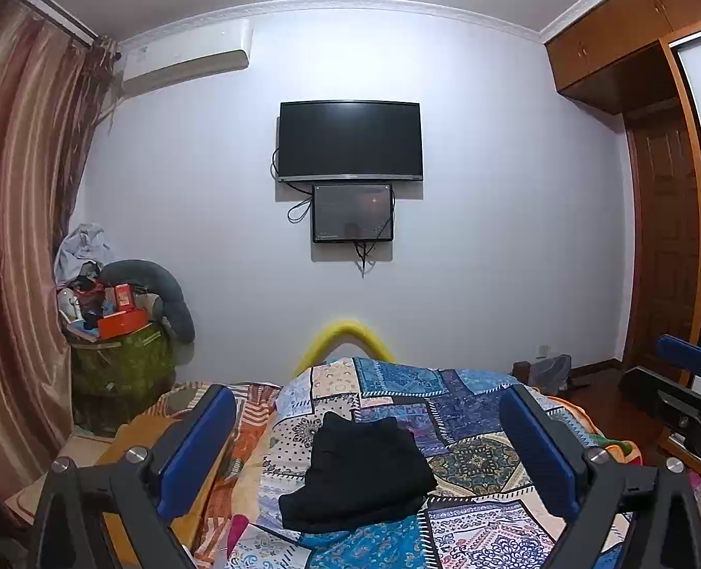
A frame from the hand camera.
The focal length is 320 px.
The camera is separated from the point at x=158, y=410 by 889 mm.
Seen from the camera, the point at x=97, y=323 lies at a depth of 1100 mm.
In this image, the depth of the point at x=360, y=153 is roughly 1490 mm.
